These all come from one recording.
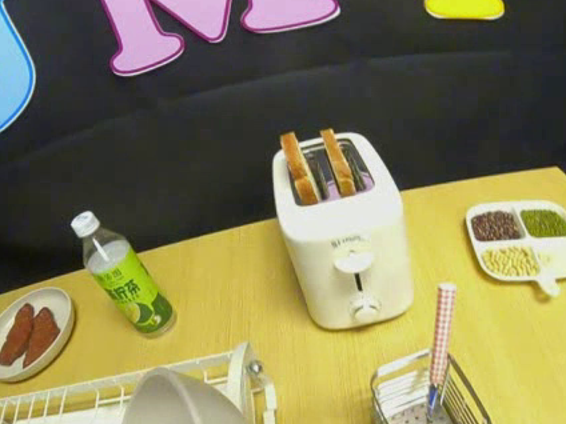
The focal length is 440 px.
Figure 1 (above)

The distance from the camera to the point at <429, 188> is 68.9 centimetres.
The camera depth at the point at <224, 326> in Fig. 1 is 52.7 centimetres.
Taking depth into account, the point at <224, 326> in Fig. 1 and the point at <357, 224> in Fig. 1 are 24.5 centimetres apart.
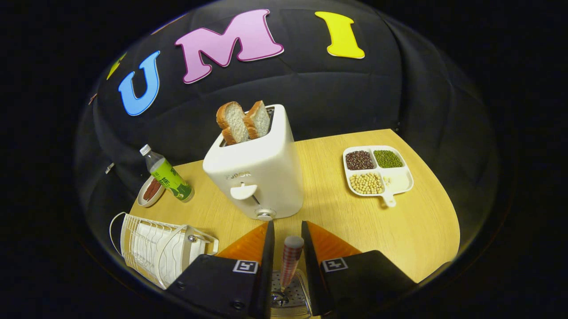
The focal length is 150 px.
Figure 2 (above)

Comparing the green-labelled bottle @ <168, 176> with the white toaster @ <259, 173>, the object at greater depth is the green-labelled bottle.
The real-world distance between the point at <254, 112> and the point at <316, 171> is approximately 20.2 centimetres.
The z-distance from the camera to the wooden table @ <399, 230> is 17.0 centimetres.
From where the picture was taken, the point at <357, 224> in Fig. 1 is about 39.4 centimetres away.
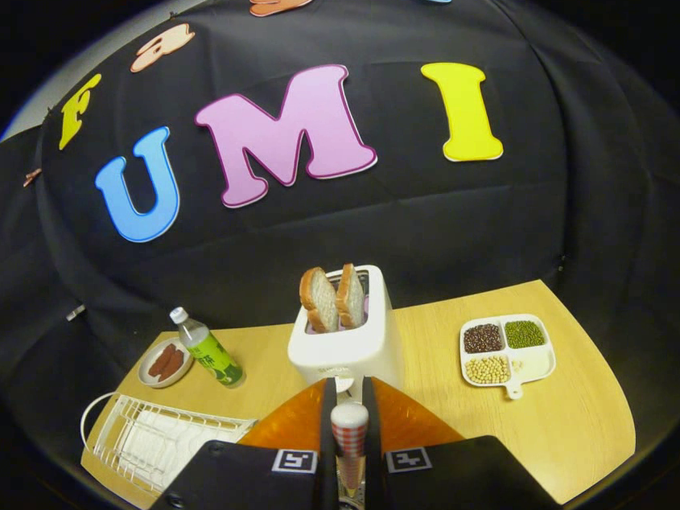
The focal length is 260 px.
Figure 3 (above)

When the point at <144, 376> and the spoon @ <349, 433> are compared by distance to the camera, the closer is the spoon @ <349, 433>.
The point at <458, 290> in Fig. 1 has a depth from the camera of 48.6 centimetres.
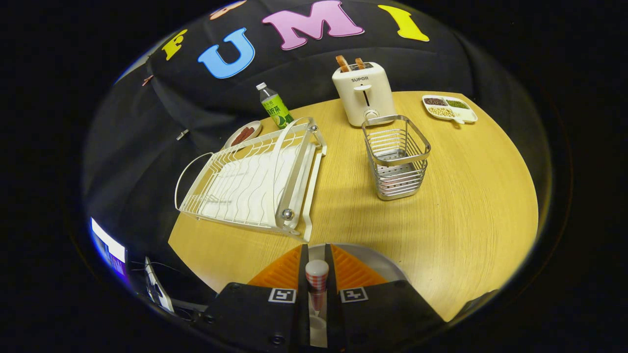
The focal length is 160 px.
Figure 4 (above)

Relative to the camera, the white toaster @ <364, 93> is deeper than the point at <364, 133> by 5.7 centimetres.
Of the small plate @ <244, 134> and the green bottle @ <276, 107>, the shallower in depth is the green bottle.
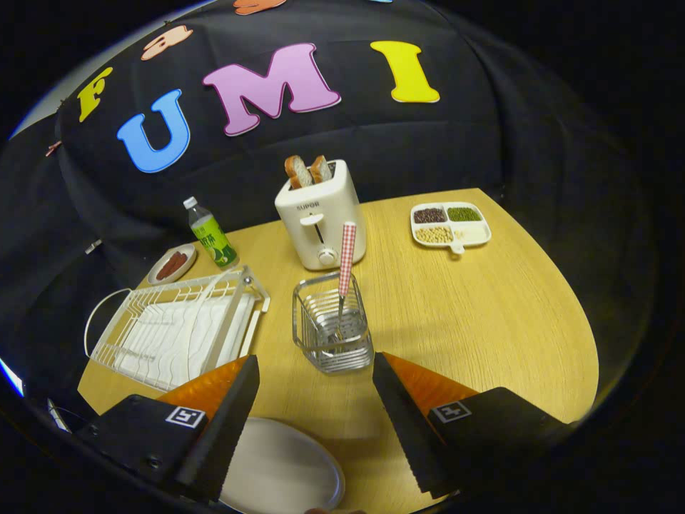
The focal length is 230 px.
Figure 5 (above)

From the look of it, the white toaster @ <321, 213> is 34.1 centimetres from the camera.
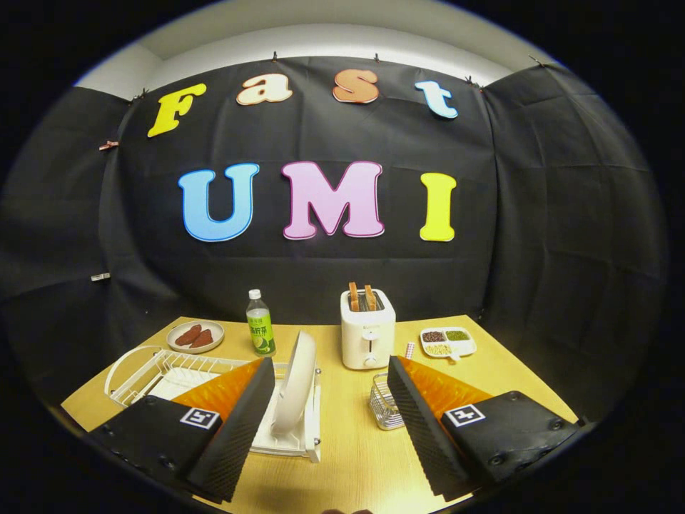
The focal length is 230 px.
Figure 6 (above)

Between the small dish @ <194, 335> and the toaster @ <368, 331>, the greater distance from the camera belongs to the small dish.
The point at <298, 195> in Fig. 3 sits 54.7 centimetres from the camera.
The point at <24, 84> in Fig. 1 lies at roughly 58.1 centimetres from the camera.
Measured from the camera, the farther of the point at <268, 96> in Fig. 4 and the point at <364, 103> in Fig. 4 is the point at <268, 96> in Fig. 4.
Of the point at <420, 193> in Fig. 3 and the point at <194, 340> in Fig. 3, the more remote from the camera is the point at <420, 193> in Fig. 3.
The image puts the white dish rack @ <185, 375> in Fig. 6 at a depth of 39.8 centimetres.
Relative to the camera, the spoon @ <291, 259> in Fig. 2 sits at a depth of 8.9 centimetres.
